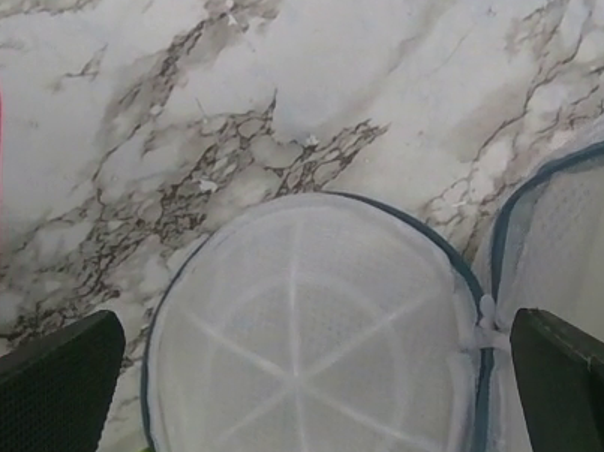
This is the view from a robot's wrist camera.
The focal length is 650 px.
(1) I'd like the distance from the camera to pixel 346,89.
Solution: Approx. 0.325m.
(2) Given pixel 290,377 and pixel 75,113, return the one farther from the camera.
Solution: Pixel 75,113.
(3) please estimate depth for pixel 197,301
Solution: Approx. 0.301m.
